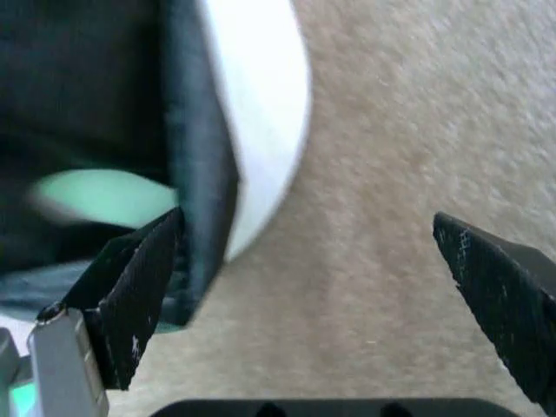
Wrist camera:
Of the spot at 488,297 and the spot at 238,247, the more remote from the camera is the spot at 238,247.
Measured from the camera, the spot at 301,126 is 227 mm away.
The camera's distance to the spot at 469,216 comes out to 156 mm.
Looking at the spot at 513,154 and the spot at 97,279, the one further back is the spot at 513,154.
From the lens, the spot at 464,243 is about 97 mm away.
distance from the spot at 97,279 to the spot at 238,247 is roughly 148 mm
In the real scene, the spot at 488,297 and the spot at 301,126 are separated by 164 mm, point to point.
